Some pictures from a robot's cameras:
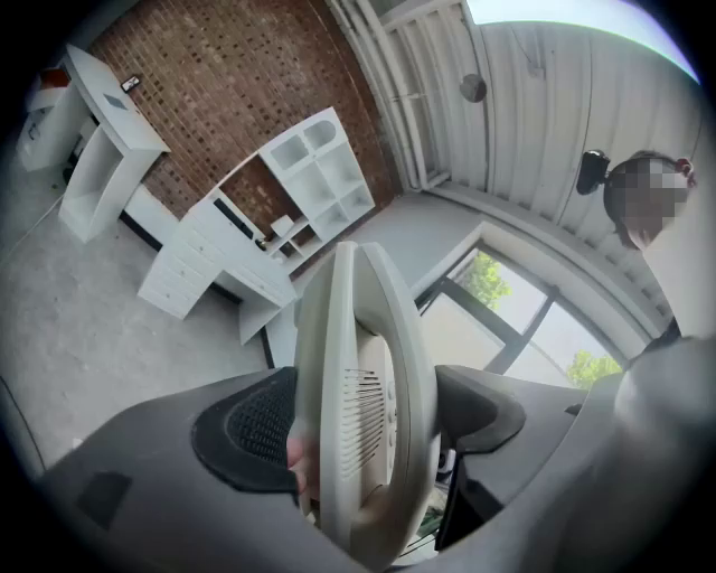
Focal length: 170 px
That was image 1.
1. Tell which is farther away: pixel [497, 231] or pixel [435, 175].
Probably pixel [435, 175].
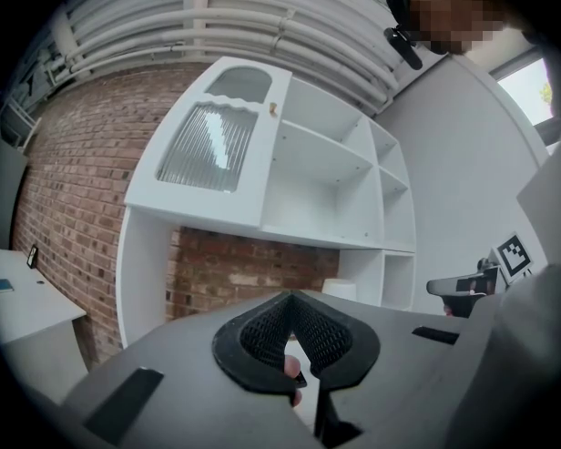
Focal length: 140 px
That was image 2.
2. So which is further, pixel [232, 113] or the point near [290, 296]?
Pixel [232, 113] is the farther one.
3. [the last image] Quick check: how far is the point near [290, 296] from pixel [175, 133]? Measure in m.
~0.39 m
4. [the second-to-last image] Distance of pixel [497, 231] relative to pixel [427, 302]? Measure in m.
roughly 0.99 m
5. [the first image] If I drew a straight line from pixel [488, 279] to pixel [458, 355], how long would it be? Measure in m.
My estimate is 0.79 m.
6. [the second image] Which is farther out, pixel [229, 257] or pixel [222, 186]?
Pixel [229, 257] is deeper.
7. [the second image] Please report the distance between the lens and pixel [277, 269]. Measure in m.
It's about 0.58 m away.
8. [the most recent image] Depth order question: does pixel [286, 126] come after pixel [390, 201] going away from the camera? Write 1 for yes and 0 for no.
0
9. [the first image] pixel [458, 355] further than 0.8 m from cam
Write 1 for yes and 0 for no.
1
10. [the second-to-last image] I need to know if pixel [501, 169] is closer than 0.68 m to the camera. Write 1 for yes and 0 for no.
0
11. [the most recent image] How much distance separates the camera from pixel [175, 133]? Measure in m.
Roughly 0.24 m.
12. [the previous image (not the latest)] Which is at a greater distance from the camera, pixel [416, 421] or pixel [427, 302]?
Pixel [427, 302] is further away.
